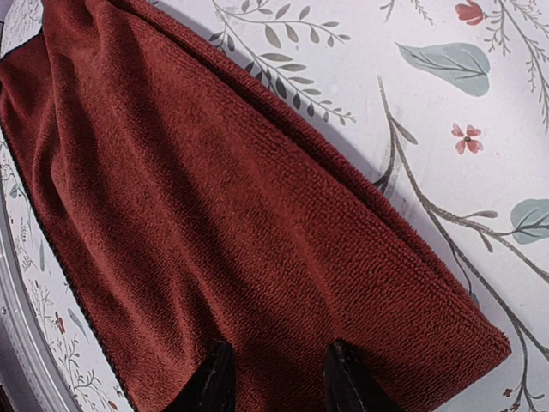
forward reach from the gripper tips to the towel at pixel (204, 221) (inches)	1.2
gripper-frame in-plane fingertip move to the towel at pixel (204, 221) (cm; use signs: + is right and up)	(-2.7, 3.7)
